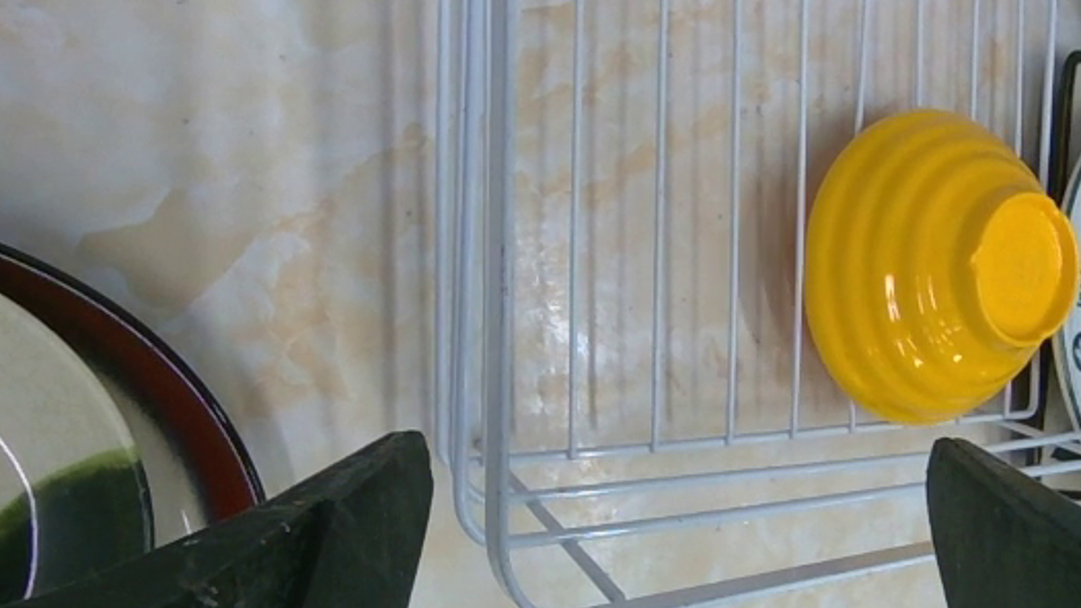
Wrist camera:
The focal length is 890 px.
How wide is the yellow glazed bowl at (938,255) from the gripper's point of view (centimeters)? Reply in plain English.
Approximately 10.4 centimeters.

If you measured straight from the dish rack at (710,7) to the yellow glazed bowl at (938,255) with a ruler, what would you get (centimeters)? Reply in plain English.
It comes to 12.6 centimeters.

